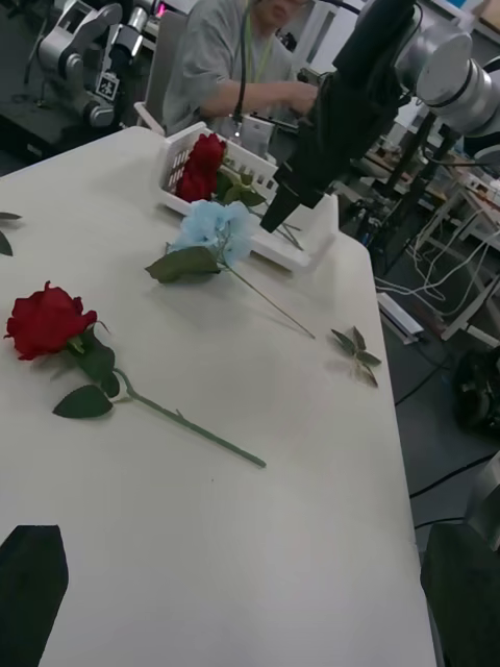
<question>the camera and pixel column 219, row 480 less than 63 centimeters apart? Return a boolean.</question>
<answer>True</answer>
<question>Checking: how far is pixel column 20, row 372 from pixel column 97, row 617? (Unit: cm)</question>
<answer>About 23.9 centimeters</answer>
<question>I'm trying to tell which is farther from the camera, pixel column 20, row 372 or pixel column 402, row 334.</question>
<answer>Pixel column 402, row 334</answer>
<question>Compare the depth of pixel column 157, row 98 and pixel column 97, row 617; which is closer to the camera?</question>
<answer>Pixel column 97, row 617</answer>
